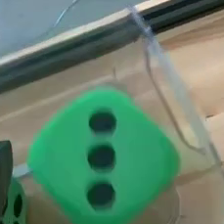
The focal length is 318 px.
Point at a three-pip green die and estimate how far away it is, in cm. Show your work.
Pixel: (101, 161)
Opposite edges: (57, 202), (147, 117)
Size in pixels = sqrt((147 - 57)**2 + (202 - 117)**2) = 124 px
True size ~ 7.1 cm
Distance = focal length * true size / size in pixels = 318 * 7.1 / 124 = 18.2 cm
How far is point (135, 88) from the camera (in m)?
0.295
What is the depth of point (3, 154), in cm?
9.8
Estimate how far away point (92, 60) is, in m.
0.311
